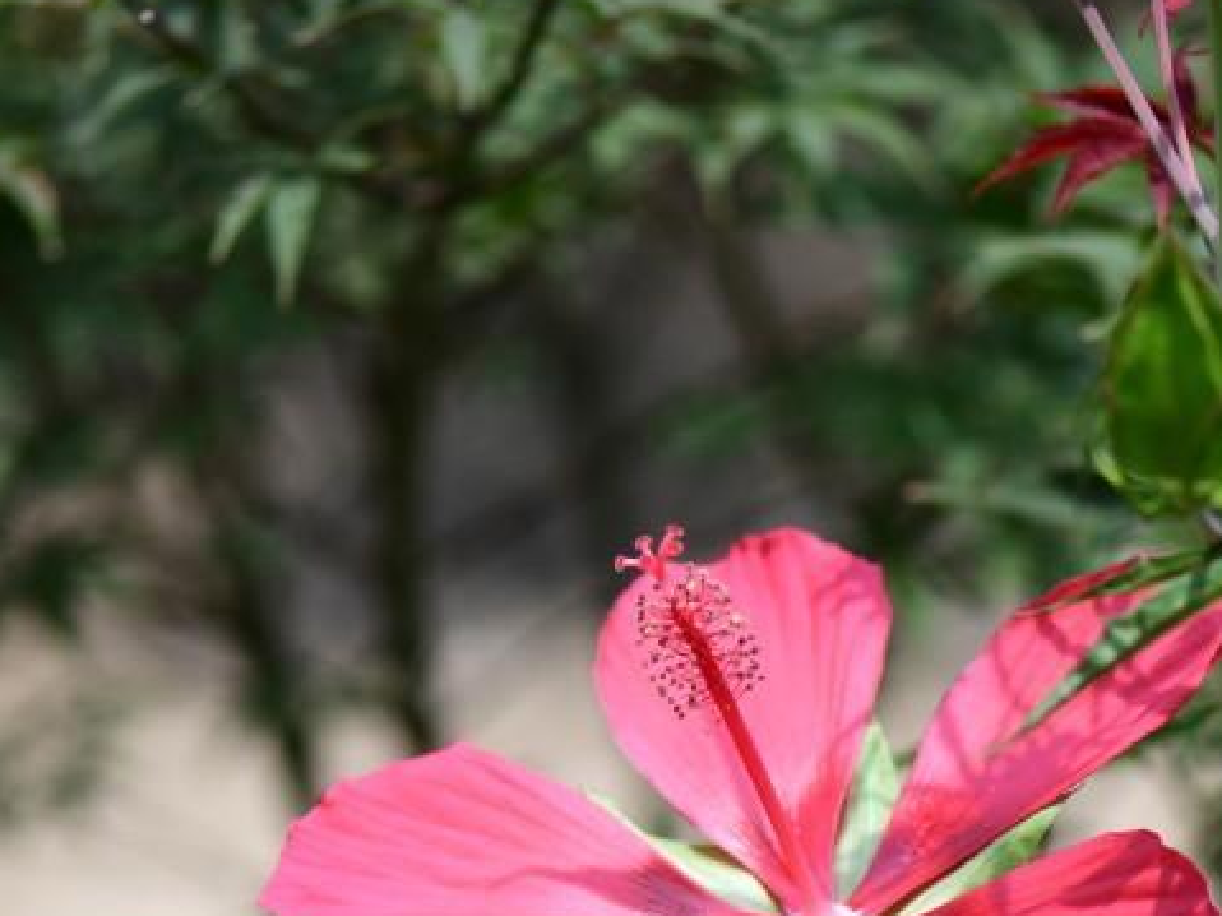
the flower center camera depth (centimetres):
55.9
true distance the red hibiscus flower located at (766, 802) to the surface at (771, 585) (centimetres):
4.0
distance the pink petal located at (488, 873) to the flower center located at (710, 679) (centimetres):
4.3
